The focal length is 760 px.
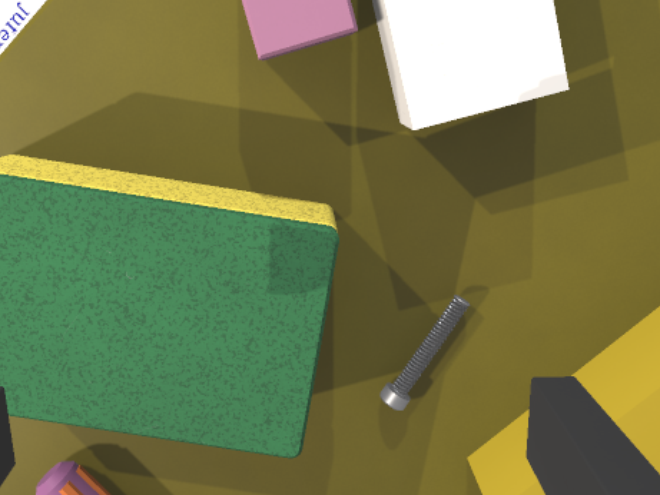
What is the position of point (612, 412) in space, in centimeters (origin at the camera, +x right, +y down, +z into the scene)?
(8.3, 4.9, 22.9)

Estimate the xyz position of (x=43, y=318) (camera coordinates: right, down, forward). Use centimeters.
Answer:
(-7.9, 2.0, 20.6)

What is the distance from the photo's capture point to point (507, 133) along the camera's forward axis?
24.0 cm

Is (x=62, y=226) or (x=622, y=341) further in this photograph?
(x=622, y=341)

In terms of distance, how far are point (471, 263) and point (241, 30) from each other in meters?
0.104

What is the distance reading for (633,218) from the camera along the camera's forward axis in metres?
0.247

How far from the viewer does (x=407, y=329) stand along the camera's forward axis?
253mm

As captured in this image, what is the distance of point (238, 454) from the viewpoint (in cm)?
26.2

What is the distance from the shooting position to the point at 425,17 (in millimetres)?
202

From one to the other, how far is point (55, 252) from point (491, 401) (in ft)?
0.493

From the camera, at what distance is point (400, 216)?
0.245 metres

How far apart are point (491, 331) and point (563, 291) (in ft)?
0.086

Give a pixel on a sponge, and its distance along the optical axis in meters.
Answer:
(135, 302), 0.206 meters

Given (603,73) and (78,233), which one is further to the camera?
(603,73)

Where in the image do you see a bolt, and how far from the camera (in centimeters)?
(423, 355), 24.9 centimeters

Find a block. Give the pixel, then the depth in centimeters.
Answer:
(297,19), 20.3 centimeters

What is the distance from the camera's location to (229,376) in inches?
8.34

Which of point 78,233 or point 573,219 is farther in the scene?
point 573,219

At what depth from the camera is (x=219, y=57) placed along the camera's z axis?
23.1 cm

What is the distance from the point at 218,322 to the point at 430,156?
86 millimetres
